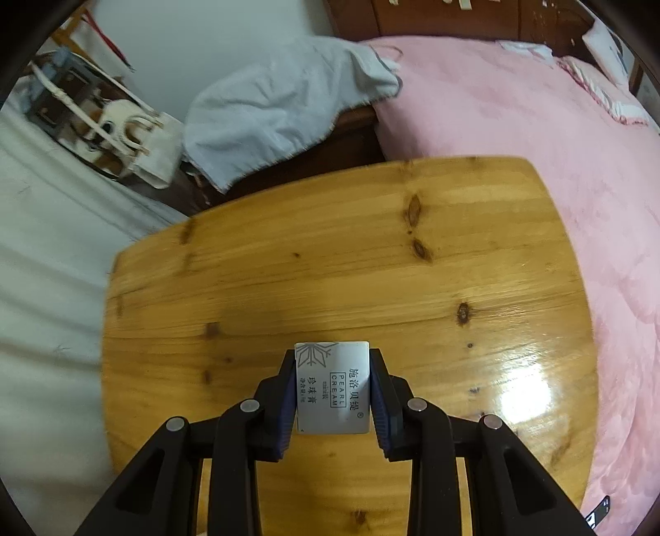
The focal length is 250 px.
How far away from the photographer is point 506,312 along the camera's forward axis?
17.1 cm

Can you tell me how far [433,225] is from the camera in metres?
0.208

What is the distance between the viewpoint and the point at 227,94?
1.551ft

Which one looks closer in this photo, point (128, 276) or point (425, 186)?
point (425, 186)

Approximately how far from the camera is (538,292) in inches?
6.55

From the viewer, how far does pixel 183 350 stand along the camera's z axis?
0.781 ft

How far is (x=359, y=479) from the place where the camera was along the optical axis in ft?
0.534

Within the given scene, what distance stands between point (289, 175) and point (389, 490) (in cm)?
71.8

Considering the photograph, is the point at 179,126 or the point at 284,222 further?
the point at 179,126

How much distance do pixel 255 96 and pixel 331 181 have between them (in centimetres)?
46.6

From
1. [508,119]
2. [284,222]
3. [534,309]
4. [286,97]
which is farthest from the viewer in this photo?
[286,97]

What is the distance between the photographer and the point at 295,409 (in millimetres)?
96

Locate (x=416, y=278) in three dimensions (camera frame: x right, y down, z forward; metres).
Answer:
(0.067, -0.010, 0.199)

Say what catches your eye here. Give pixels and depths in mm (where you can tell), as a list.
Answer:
- wooden table [371,280]: 208 mm
- small silver pearl cream box [333,388]: 98 mm
- pink bed [536,144]

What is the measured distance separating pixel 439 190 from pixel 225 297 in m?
0.236

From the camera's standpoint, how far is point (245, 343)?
0.221 meters

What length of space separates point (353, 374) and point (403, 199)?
18.2 centimetres

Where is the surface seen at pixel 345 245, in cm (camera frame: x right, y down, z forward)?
(1.0, -4.0, 22.3)
